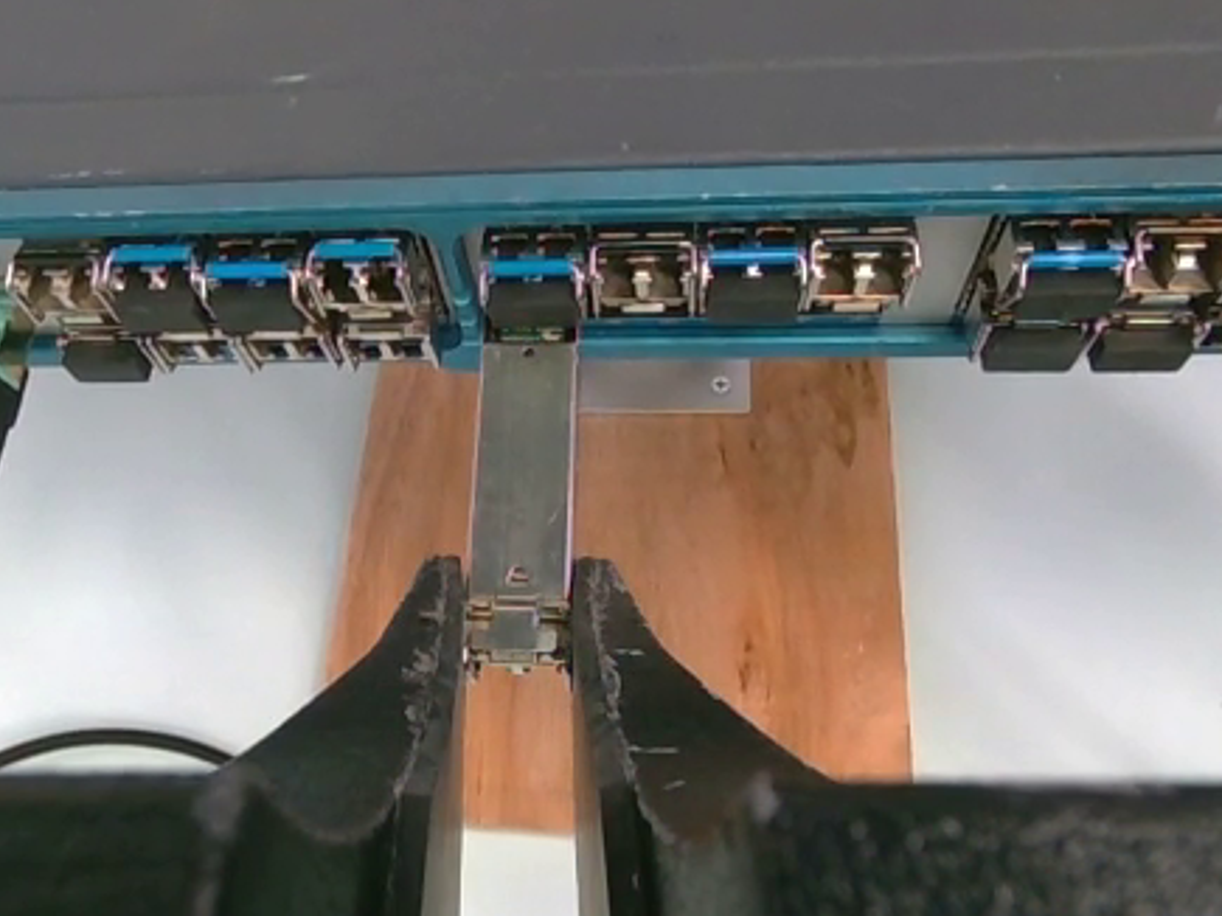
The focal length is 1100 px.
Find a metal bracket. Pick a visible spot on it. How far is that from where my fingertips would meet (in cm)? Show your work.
Where the fingertips would meet: at (523, 586), depth ≈ 14.9 cm
Metal bracket: at (518, 608), depth ≈ 13.5 cm
Forward = object depth - fingertip depth = 13.5 - 14.9 = -1.4 cm
Right of the fingertips ≈ 0.0 cm
Down from the fingertips ≈ 0.1 cm
Distance = √(forward² + right² + down²) = √((-1.4)² + 0.0² + 0.1²) = 1.4 cm
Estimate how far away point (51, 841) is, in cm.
3.3
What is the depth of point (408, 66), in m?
0.148
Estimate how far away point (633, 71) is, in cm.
14.4
